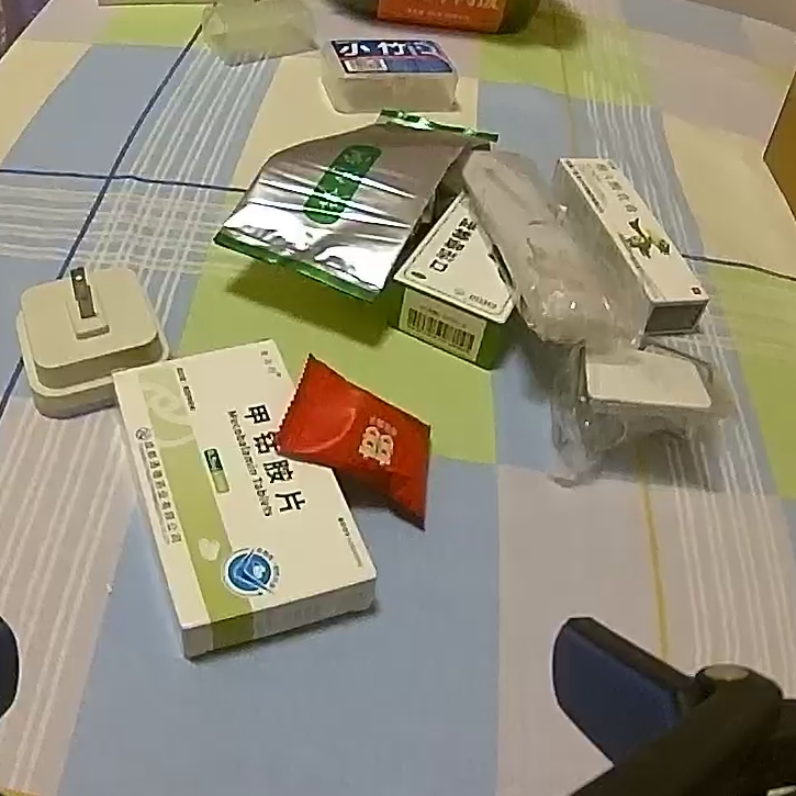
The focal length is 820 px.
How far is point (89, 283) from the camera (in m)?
0.361
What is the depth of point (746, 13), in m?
0.850
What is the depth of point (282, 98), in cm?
52.0
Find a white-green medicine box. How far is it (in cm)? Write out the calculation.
Location: (244, 494)
Edge pixels: (149, 519), (327, 469)
Apparent size = sqrt((327 - 149)**2 + (519 - 469)**2) = 185 px
True size ~ 6.8 cm
Depth = focal length * true size / apparent size = 820 * 6.8 / 185 = 30.1 cm
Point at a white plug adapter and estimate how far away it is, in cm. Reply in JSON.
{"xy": [85, 343], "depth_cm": 34.1}
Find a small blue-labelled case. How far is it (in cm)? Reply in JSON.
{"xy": [392, 71], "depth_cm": 49.6}
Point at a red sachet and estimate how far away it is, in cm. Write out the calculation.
Location: (356, 439)
Edge pixels: (290, 401), (427, 482)
Apparent size = sqrt((427 - 290)**2 + (482 - 401)**2) = 159 px
True size ~ 6.2 cm
Depth = focal length * true size / apparent size = 820 * 6.2 / 159 = 32.0 cm
